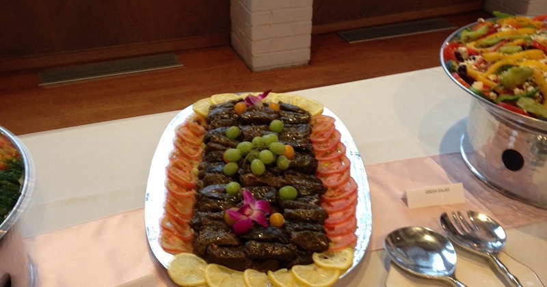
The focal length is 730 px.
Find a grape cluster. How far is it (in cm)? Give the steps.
Position in the image: (256, 151)
Endpoints: (223, 158), (285, 145)
Size in the image = sqrt((285 - 223)^2 + (158 - 145)^2) = 63 px
Actual size ≈ 9.8 cm
Depth = focal length * actual size / size in the image = 730 * 9.8 / 63 = 113.6 cm
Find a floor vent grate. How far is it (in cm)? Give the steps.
Position in the image: (107, 69)
Endpoints: (39, 78), (177, 59)
Size in the image = sqrt((177 - 39)^2 + (78 - 59)^2) = 139 px
Actual size ≈ 49.4 cm
Depth = focal length * actual size / size in the image = 730 * 49.4 / 139 = 259.4 cm
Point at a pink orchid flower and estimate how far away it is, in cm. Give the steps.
Position in the image: (249, 214)
Endpoints: (232, 227), (266, 201)
Size in the image = sqrt((266 - 232)^2 + (227 - 201)^2) = 43 px
Actual size ≈ 6.0 cm
Depth = focal length * actual size / size in the image = 730 * 6.0 / 43 = 101.9 cm
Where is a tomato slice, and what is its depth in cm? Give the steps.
Position in the image: (340, 191)
Endpoints: (321, 199), (356, 184)
Size in the image = sqrt((356 - 321)^2 + (199 - 184)^2) = 38 px
Actual size ≈ 5.8 cm
Depth = focal length * actual size / size in the image = 730 * 5.8 / 38 = 111.4 cm
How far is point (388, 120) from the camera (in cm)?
139.5
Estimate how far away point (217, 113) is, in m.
1.27
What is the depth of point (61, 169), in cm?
123.4
